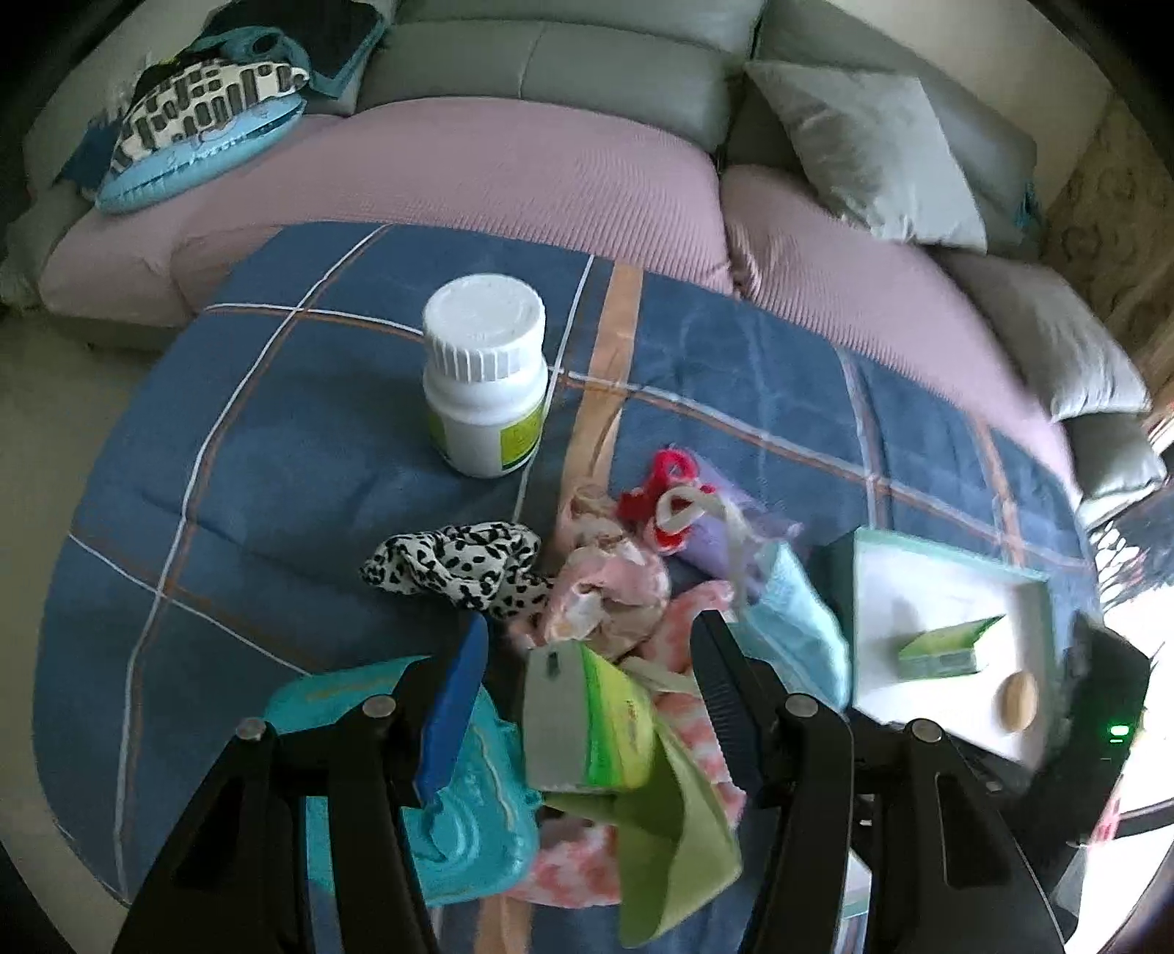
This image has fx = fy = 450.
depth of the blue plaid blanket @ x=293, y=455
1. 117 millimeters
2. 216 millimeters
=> 2
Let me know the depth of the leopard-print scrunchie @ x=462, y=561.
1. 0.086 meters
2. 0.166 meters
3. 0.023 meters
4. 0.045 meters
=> 2
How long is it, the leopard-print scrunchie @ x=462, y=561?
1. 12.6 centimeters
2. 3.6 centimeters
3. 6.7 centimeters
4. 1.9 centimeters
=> 3
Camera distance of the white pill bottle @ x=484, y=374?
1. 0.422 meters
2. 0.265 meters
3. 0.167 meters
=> 3
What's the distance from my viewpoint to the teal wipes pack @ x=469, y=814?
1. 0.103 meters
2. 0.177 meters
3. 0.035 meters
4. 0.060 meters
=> 1
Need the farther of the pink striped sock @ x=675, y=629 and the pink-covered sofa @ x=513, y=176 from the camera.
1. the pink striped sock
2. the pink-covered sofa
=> 2
